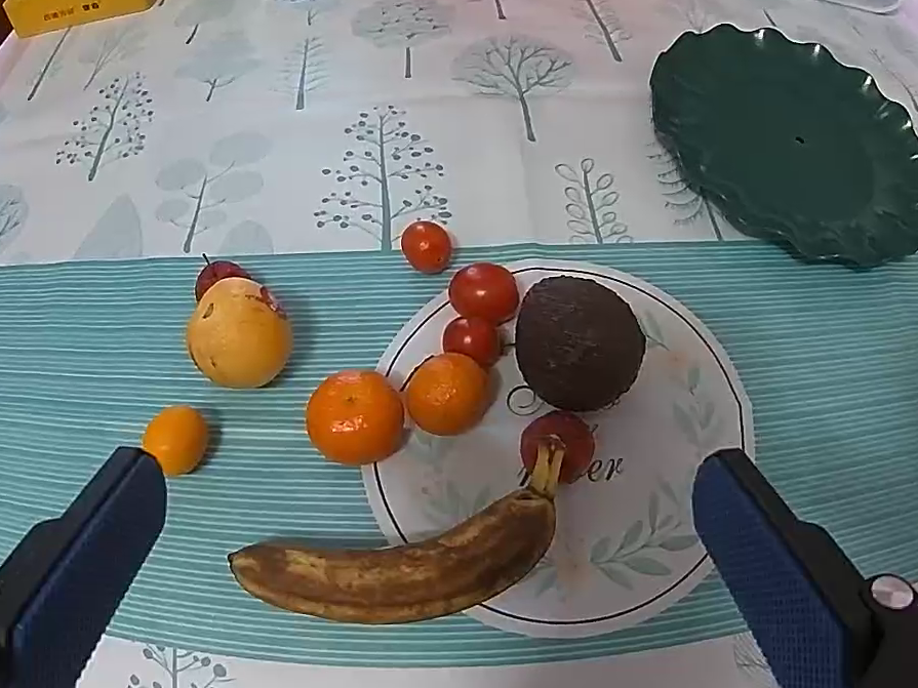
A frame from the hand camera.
Is the white plate located at (628, 555) closer to the image's right edge than to its left edge?
A) no B) yes
B)

Turning the image 90 degrees counterclockwise, in which half would the white plate located at (628, 555) land, bottom or top?
A) top B) bottom
A)

In standard image coordinates, is the x value of the dark green scalloped plate located at (793, 143) greater than half the image width?
A) yes B) no
A)

Suppose the lens faces north horizontally: is the dark green scalloped plate located at (793, 143) more to the west or east of the image centre?
A) west B) east
B)

